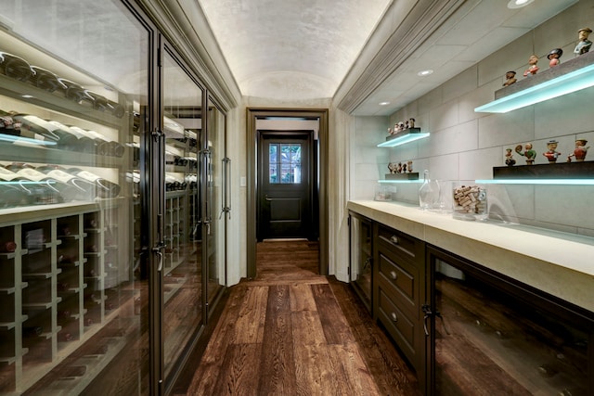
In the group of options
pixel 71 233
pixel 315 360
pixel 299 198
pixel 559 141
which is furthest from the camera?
pixel 299 198

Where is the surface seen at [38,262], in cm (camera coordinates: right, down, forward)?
(-78, 19, 79)

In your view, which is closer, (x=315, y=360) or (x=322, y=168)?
(x=315, y=360)

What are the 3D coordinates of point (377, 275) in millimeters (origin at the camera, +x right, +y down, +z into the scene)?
(639, 621, 2109)

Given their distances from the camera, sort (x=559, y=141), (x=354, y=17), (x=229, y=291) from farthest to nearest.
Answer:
(x=229, y=291) → (x=354, y=17) → (x=559, y=141)

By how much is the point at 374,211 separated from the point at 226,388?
1539mm

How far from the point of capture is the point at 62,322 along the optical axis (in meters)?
0.89

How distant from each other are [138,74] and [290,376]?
1845 mm

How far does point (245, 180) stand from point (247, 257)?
37.9 inches

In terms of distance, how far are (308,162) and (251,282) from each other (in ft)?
10.2

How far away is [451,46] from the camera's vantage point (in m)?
1.51

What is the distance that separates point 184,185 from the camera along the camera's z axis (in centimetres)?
174

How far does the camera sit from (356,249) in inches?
109

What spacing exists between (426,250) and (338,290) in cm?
175

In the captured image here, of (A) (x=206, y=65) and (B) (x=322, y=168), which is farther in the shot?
(B) (x=322, y=168)

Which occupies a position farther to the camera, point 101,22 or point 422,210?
point 422,210

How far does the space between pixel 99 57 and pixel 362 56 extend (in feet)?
6.31

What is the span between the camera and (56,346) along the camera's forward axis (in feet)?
2.86

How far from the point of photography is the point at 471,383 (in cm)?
107

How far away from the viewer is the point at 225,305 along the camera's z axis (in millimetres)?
2615

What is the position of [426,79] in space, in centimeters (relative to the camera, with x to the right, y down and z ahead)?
(98, -90, 200)

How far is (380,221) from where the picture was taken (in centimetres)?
200

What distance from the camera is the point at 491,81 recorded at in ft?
5.27
